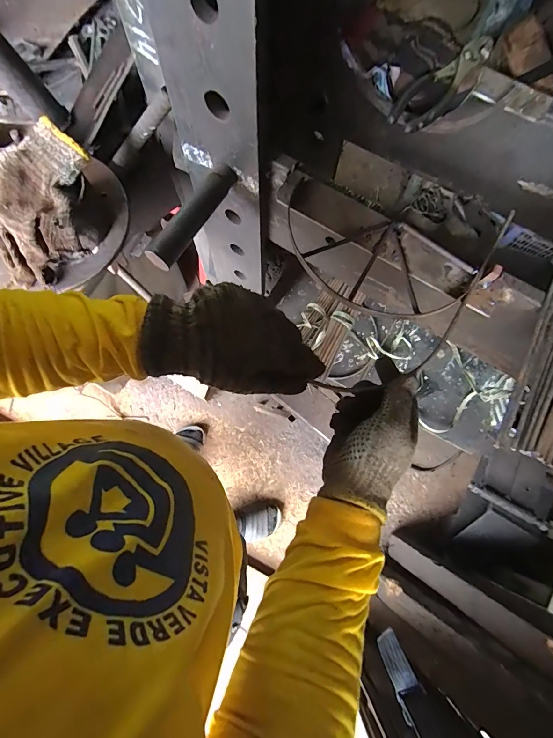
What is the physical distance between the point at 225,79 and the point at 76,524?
1.356 feet

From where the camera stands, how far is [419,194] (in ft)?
4.708

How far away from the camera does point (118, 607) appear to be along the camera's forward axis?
8.09 inches

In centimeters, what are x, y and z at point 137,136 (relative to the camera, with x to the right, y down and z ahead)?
(-18.8, -31.6, 49.6)

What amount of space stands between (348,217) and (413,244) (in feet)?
0.267

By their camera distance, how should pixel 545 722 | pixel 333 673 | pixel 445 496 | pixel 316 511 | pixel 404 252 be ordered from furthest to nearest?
1. pixel 445 496
2. pixel 545 722
3. pixel 404 252
4. pixel 316 511
5. pixel 333 673

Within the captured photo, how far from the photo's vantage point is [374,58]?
0.470 m

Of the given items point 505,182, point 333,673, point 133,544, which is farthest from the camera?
point 505,182

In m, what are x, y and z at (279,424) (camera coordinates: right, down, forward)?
(0.011, 0.200, 1.330)

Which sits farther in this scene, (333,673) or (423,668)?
(423,668)

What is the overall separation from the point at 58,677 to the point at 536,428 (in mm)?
414

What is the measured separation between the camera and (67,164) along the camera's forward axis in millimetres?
462

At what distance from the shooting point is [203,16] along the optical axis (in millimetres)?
322

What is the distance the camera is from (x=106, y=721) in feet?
0.511

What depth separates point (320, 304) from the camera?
1014mm

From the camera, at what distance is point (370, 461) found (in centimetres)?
31.9

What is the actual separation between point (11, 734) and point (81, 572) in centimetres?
7.1

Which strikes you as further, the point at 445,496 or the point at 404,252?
the point at 445,496

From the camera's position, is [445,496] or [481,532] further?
[445,496]

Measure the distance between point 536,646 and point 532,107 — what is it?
93.7cm

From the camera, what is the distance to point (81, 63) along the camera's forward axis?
2.189 feet

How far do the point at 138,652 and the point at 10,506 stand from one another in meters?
0.103

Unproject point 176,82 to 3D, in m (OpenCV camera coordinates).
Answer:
(-0.109, -0.313, 0.399)
